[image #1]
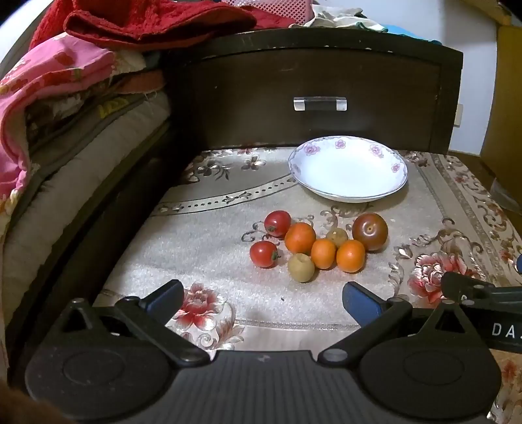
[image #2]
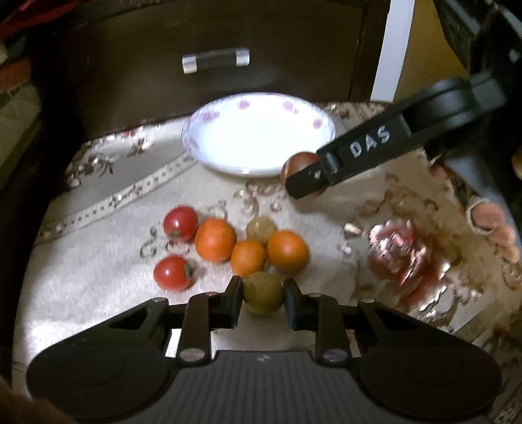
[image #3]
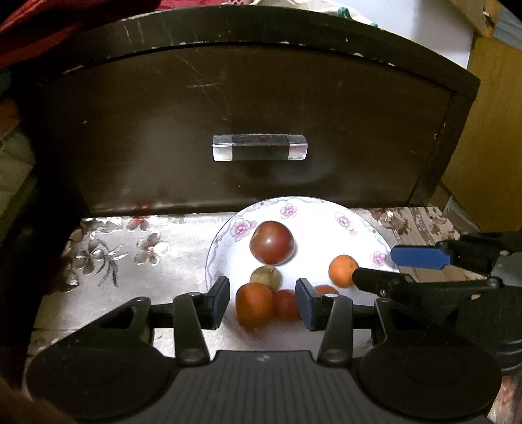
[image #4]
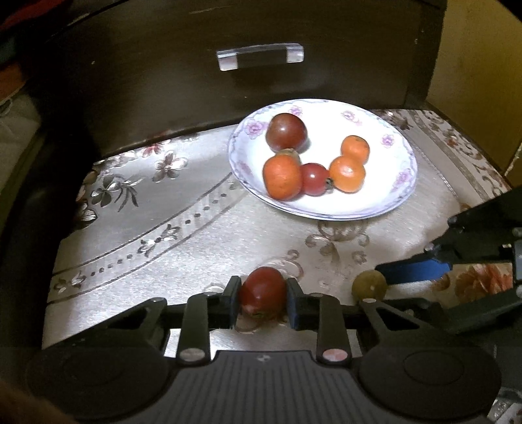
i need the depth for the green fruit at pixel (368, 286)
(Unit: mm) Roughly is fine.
140
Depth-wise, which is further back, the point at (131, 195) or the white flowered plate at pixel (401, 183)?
point at (131, 195)
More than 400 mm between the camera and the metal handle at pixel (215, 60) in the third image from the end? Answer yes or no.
No
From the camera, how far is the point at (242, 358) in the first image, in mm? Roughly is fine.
60
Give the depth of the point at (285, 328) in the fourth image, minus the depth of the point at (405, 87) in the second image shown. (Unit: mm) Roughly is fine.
-555
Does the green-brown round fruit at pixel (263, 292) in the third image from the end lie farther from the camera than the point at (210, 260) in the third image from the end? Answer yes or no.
No
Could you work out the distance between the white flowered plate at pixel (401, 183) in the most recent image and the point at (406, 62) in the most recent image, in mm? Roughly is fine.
211
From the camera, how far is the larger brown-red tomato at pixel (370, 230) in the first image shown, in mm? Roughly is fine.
236
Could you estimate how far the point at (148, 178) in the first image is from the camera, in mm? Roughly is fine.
363
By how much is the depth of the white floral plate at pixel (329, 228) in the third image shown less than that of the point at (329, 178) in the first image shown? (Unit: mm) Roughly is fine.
88
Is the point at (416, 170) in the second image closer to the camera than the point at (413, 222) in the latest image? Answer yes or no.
No
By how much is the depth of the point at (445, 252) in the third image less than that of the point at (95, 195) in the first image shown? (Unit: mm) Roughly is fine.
123
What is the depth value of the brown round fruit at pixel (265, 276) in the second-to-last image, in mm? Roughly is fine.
204
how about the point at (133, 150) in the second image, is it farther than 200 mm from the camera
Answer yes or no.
Yes
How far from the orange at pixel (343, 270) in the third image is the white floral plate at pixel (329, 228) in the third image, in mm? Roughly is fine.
66
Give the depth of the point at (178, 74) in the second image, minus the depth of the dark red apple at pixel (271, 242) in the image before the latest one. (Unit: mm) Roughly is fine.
58
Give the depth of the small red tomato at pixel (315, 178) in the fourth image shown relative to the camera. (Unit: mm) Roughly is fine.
190
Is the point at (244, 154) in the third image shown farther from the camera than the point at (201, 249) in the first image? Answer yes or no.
No
